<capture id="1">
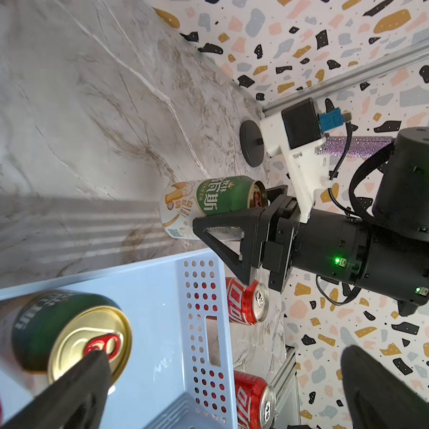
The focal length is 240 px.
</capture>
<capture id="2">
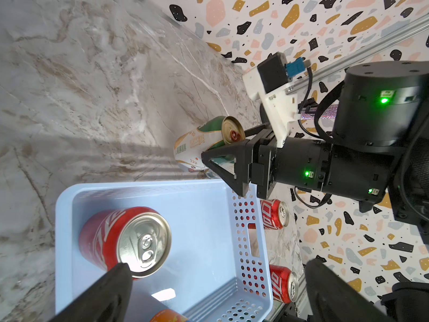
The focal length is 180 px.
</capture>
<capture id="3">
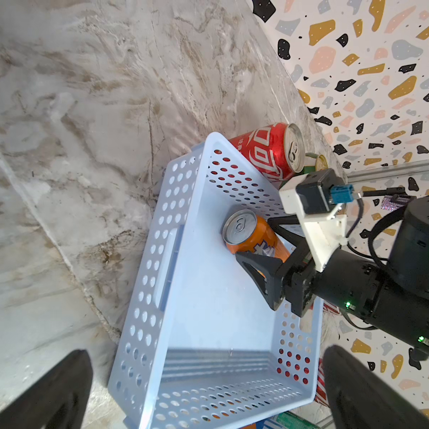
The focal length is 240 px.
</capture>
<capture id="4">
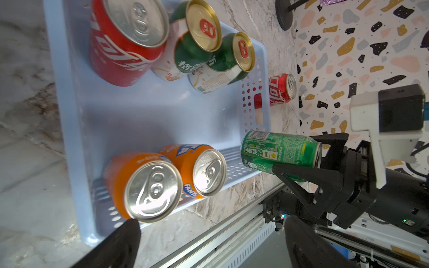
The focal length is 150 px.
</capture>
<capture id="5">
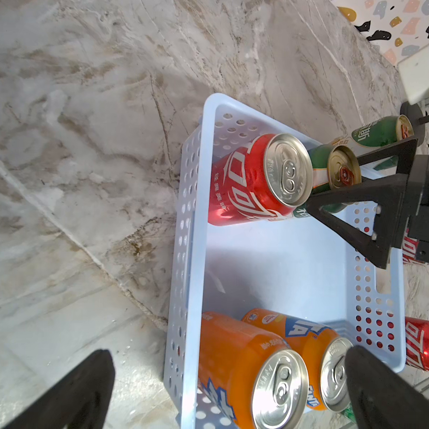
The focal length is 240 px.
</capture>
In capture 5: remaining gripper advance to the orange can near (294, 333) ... 89 mm.
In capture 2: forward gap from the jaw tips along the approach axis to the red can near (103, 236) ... 56 mm.
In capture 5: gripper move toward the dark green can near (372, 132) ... 189 mm right; 46 mm up; 270 mm forward.
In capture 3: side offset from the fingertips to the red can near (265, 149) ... 66 mm right.
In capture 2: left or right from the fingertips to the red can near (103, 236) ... Left.
